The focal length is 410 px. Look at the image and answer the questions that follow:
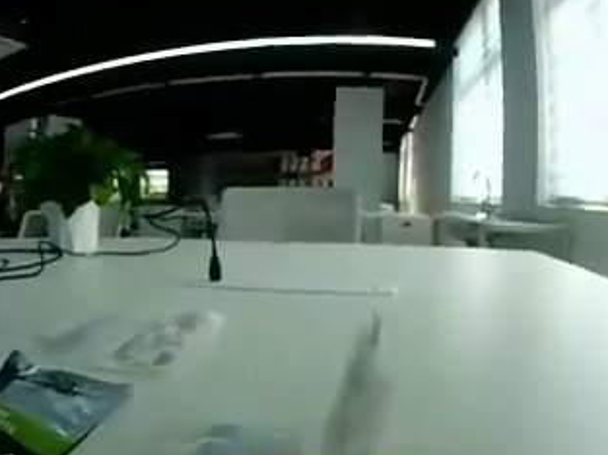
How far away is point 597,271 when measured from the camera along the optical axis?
131.6cm

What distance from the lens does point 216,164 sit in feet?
17.508

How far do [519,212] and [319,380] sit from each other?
2.308 meters

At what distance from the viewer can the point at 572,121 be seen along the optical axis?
5.356 ft

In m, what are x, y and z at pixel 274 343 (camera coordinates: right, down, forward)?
(-0.026, 0.096, 0.336)

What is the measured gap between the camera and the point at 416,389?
0.798ft

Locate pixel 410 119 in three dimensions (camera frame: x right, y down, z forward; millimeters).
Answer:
(1381, -1455, 5219)

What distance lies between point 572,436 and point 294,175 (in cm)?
524.2

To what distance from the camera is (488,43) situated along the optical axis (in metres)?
2.907

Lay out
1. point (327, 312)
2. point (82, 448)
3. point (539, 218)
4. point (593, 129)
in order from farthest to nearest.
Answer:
point (539, 218)
point (593, 129)
point (327, 312)
point (82, 448)

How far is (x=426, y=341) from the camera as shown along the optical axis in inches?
13.25

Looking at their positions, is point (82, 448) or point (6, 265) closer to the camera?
point (82, 448)

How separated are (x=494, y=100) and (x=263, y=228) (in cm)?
239.9

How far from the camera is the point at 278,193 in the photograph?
1.285 meters

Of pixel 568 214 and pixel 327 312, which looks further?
pixel 568 214

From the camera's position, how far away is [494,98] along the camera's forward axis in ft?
9.190

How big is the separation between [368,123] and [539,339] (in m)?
5.258

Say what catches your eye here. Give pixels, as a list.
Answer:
- thin clear sheet [356,384]
